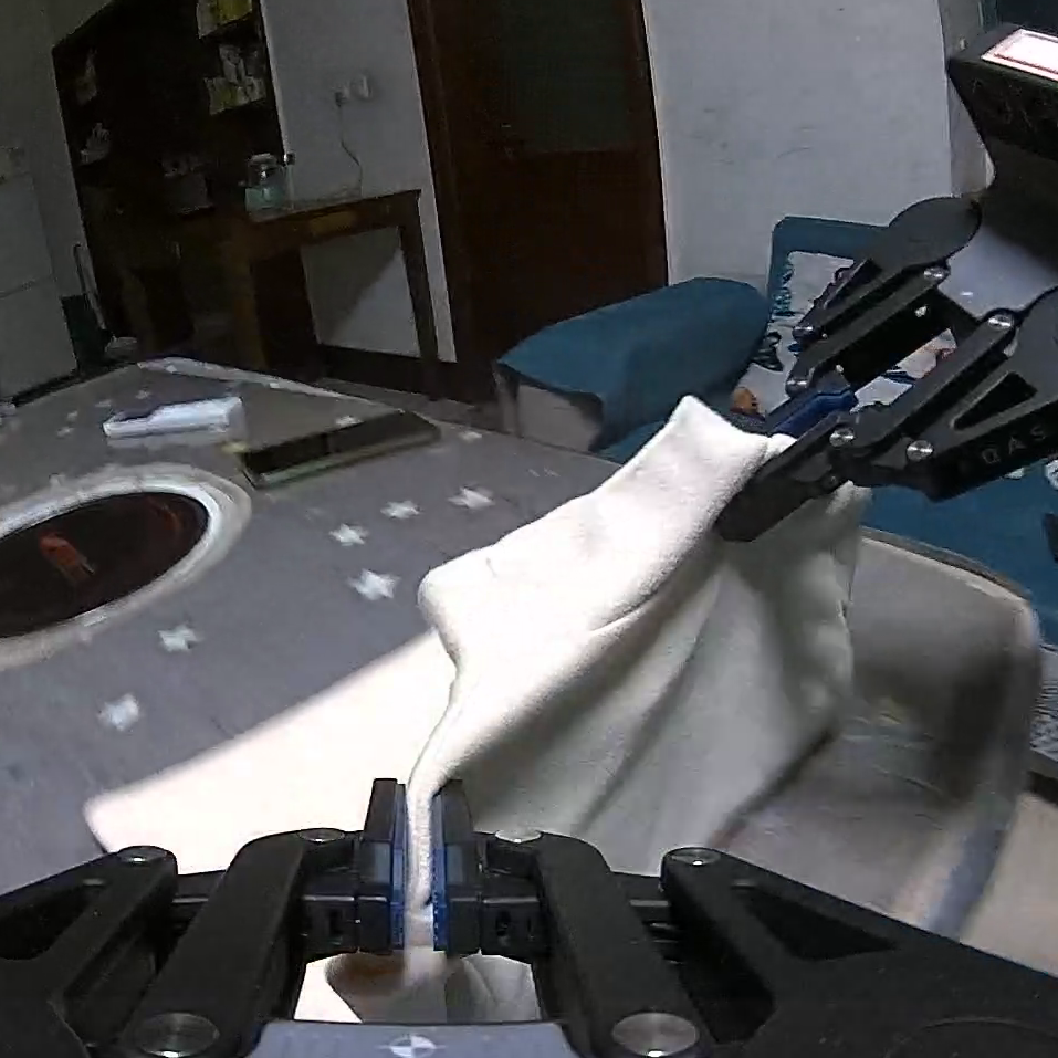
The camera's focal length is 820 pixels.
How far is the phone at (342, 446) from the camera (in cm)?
70.1
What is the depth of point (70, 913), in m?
0.081
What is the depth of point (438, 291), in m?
2.701
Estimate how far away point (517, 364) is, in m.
1.433
